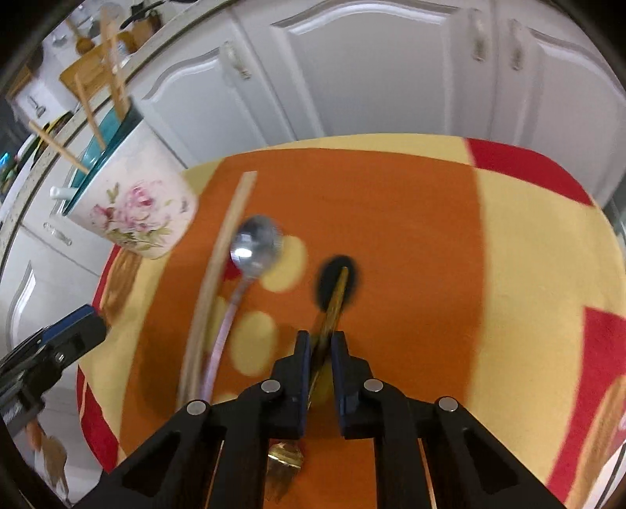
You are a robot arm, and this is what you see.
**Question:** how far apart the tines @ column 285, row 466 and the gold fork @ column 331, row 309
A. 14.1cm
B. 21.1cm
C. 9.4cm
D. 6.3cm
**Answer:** C. 9.4cm

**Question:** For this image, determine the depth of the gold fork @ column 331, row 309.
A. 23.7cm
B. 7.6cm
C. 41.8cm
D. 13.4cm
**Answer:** D. 13.4cm

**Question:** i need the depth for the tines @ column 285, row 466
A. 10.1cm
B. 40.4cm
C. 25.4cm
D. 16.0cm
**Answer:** A. 10.1cm

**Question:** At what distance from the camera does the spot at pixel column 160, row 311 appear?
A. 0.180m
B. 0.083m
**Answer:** A. 0.180m

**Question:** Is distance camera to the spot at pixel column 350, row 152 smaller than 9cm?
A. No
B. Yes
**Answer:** A. No

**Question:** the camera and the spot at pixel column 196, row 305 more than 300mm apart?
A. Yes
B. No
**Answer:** B. No

